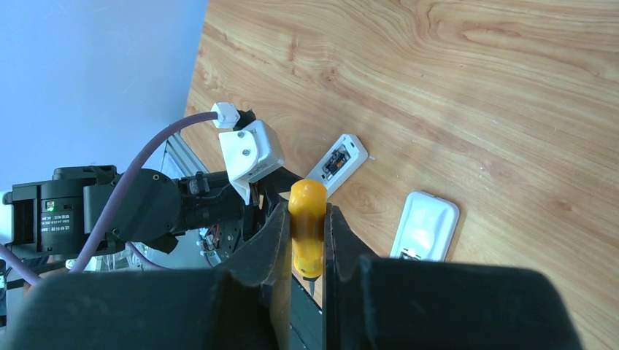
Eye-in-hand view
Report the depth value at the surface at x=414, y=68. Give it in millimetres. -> 316 millimetres
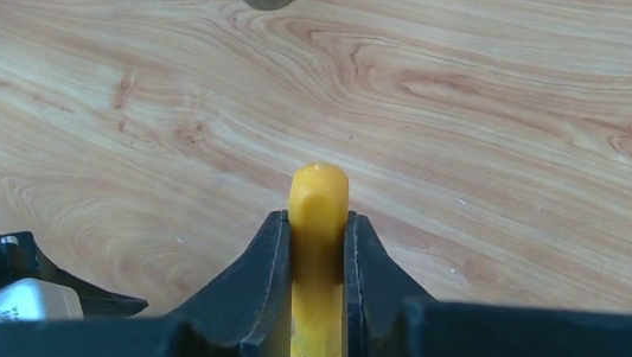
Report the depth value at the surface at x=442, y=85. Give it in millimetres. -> 323 millimetres
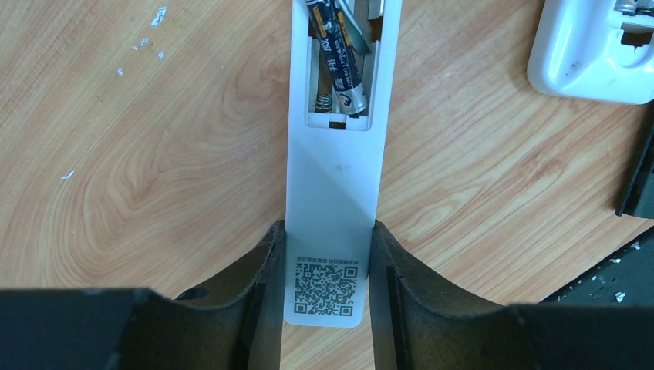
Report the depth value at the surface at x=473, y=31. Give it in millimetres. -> 128 millimetres
